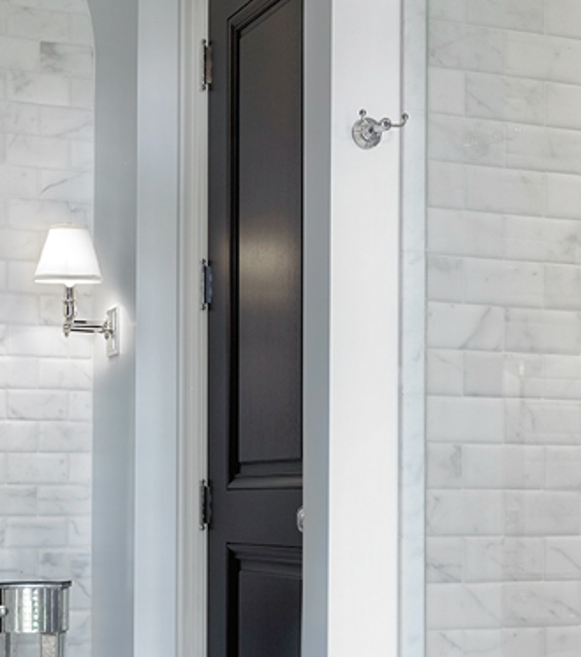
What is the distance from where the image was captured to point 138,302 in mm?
4149

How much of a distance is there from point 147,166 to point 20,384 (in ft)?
2.66

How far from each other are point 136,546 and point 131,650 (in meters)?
0.30

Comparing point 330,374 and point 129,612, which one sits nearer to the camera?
point 330,374

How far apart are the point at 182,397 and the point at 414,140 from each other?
1.29 meters

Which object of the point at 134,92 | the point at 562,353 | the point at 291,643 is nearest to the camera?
the point at 562,353

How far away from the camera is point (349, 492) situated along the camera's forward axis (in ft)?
10.00

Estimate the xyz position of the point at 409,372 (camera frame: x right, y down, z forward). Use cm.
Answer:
(25, 9, 312)

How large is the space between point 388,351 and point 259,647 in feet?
3.34

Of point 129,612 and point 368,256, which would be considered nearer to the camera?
point 368,256

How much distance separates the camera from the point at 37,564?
173 inches

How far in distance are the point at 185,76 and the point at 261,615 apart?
61.8 inches

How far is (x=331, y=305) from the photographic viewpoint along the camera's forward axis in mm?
3051

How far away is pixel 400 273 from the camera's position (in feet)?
10.3

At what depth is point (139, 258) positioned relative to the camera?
4171 mm

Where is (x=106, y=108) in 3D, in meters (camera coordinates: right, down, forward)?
(-0.57, -0.69, 4.47)

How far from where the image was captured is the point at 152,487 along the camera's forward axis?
4099mm

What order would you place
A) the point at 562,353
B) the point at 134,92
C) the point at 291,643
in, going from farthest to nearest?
the point at 134,92, the point at 291,643, the point at 562,353

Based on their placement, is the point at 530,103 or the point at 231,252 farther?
the point at 231,252

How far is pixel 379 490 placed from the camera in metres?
3.08

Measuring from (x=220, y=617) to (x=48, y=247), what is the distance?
123 centimetres

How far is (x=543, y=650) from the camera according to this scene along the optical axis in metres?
2.68

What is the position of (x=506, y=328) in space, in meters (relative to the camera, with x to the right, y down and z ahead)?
(0.42, 0.00, 2.87)
